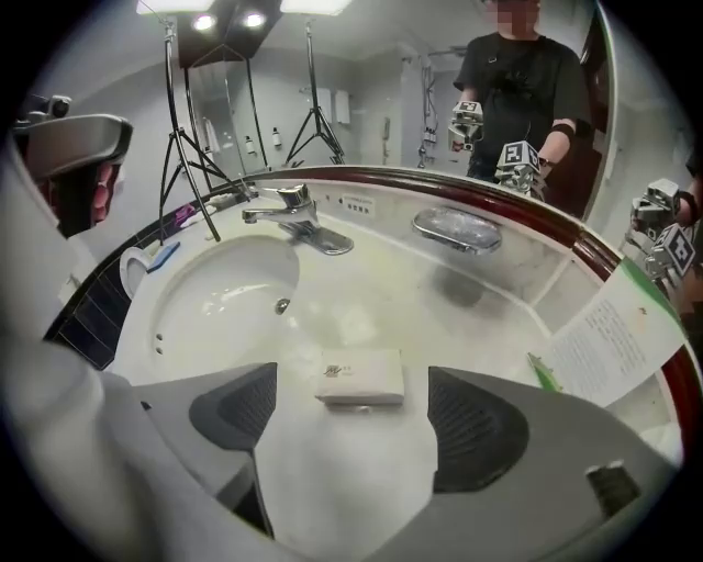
Q: Which is the closer of the two, the metal soap dish @ 458,228 or the spot at 230,152? Use a full sentence.
A: From the camera's viewpoint, the closer of the metal soap dish @ 458,228 and the spot at 230,152 is the metal soap dish @ 458,228.
Q: Distance from camera to the pale countertop @ 439,319: does it exceed 4 in?
A: Yes
Q: which is deeper the spot at 377,431 or the spot at 330,318
Use a full sentence.
A: As for the spot at 377,431 and the spot at 330,318, the farther away is the spot at 330,318.
Q: What's the additional depth of the spot at 411,149 compared with the spot at 416,314? Use a full sentence.
A: The depth of the spot at 411,149 exceeds that of the spot at 416,314 by 51.8 in.
Q: How much more distant than the spot at 294,325 is the spot at 223,233? Use a full sentence.
A: The additional distance from the camera to the spot at 223,233, beyond the spot at 294,325, is 10.8 in.
Q: What's the 3D distance the spot at 330,318 to the metal soap dish @ 458,228? Use a full sentence.
A: A straight line from the spot at 330,318 to the metal soap dish @ 458,228 would be 7.5 in long.
Q: how far the spot at 230,152 from the pale countertop @ 439,319
Use a full sentence.
A: Measured in 3D, the distance from the spot at 230,152 to the pale countertop @ 439,319 is 71.4 in.
